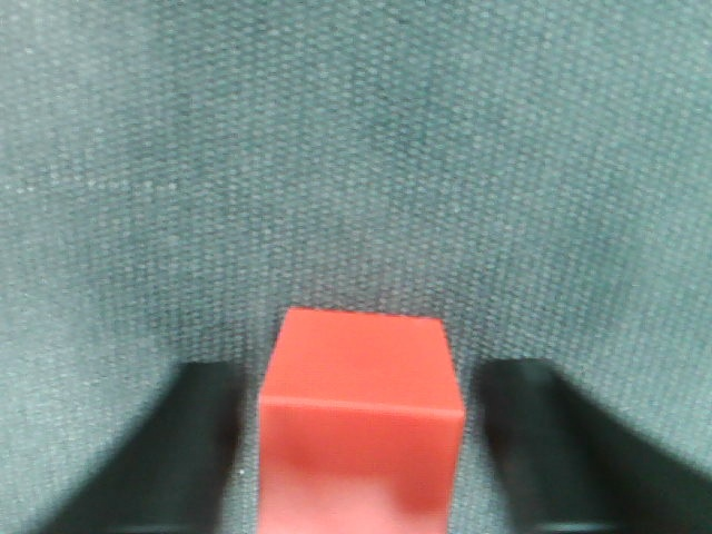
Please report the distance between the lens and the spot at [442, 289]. 0.112 m
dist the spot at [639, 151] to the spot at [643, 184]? 0.006 m
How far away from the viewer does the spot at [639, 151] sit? 0.101 m
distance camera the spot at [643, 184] 0.103 m
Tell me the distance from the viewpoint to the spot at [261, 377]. 0.120 m
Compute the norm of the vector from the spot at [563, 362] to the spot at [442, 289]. 0.031 m
